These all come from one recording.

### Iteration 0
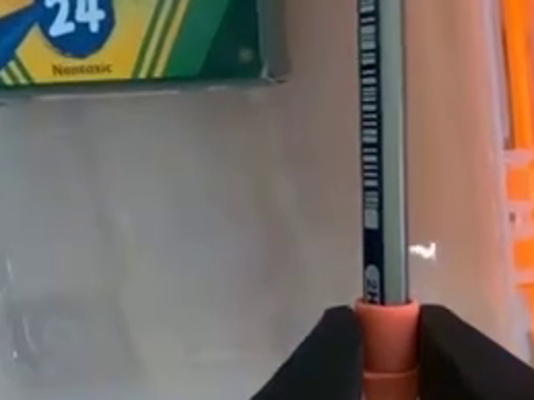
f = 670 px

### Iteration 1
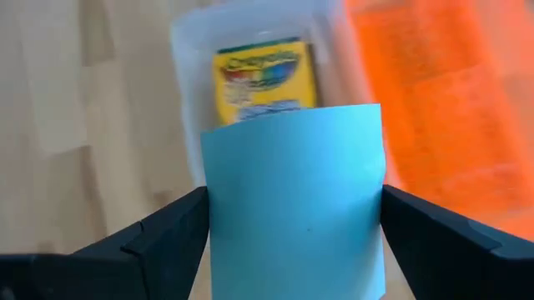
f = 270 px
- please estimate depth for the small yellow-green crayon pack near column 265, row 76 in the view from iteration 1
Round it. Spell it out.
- twenty centimetres
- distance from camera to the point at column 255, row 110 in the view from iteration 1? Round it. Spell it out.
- twenty centimetres
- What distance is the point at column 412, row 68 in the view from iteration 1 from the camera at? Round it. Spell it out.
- twenty-three centimetres
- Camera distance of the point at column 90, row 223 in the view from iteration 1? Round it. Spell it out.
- twenty-one centimetres
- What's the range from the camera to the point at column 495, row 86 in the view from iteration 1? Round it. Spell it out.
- twenty-two centimetres
